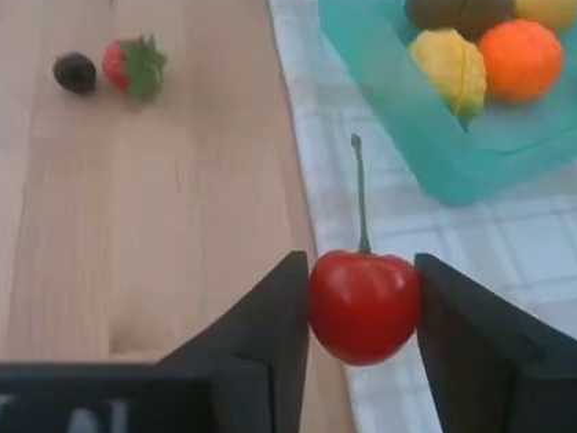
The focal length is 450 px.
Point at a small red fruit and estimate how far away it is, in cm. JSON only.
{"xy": [132, 64], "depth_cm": 25.7}
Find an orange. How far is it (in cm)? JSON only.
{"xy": [521, 48], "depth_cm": 26.6}
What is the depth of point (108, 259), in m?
0.225
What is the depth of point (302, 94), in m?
0.276
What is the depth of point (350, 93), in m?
0.284
